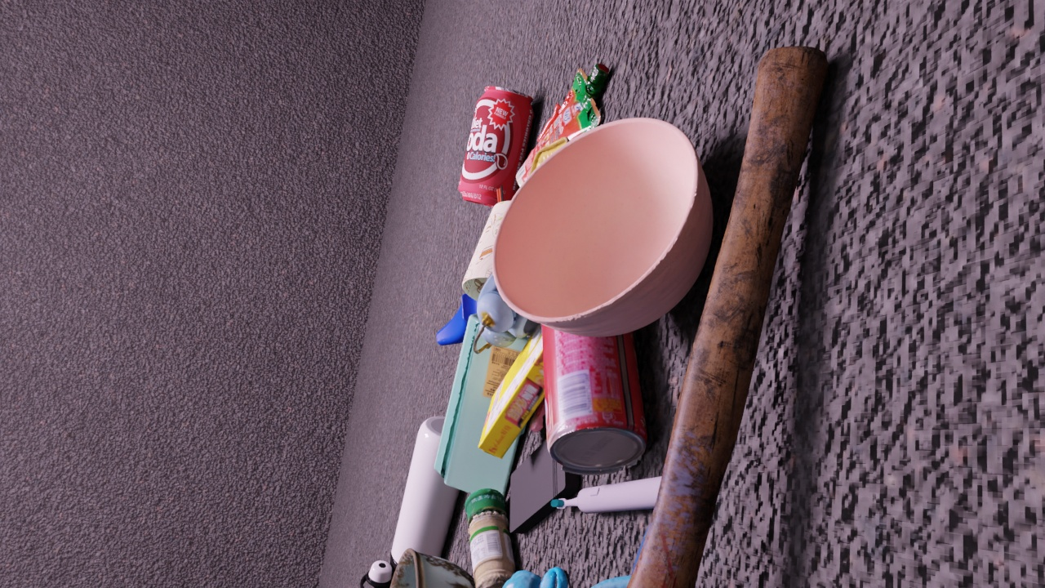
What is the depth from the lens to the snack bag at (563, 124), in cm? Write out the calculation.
Edge pixels: (598, 62), (520, 187)
True size parallel to the image plane ~ 14.8 cm
Size in pixels = sqrt((598 - 520)**2 + (187 - 62)**2) = 147 px
Focal length ~ 750 px
Depth = focal length * true size / size in pixels = 750 * 14.8 / 147 = 75.5 cm
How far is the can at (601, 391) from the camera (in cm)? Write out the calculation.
Edge pixels: (594, 337), (594, 474)
True size parallel to the image plane ~ 9.6 cm
Size in pixels = 474 - 337 = 137 px
Depth = focal length * true size / size in pixels = 750 * 9.6 / 137 = 52.6 cm
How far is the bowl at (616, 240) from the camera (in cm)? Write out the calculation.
Edge pixels: (498, 232), (712, 232)
True size parallel to the image plane ~ 13.9 cm
Size in pixels = 712 - 498 = 214 px
Depth = focal length * true size / size in pixels = 750 * 13.9 / 214 = 48.7 cm
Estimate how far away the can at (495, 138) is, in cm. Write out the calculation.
Edge pixels: (510, 90), (481, 204)
True size parallel to the image plane ~ 14.9 cm
Size in pixels = sqrt((510 - 481)**2 + (204 - 90)**2) = 118 px
Depth = focal length * true size / size in pixels = 750 * 14.9 / 118 = 94.7 cm
